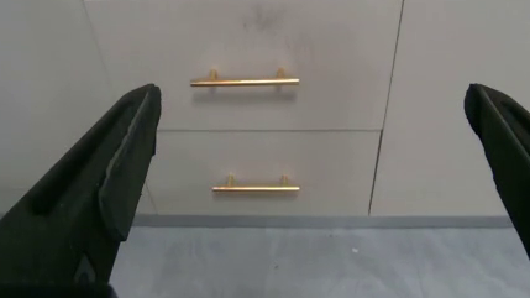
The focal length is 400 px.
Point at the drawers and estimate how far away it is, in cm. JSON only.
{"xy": [245, 56], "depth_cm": 57.1}
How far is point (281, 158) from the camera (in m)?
0.709
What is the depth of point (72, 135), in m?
0.687
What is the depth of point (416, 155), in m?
0.700
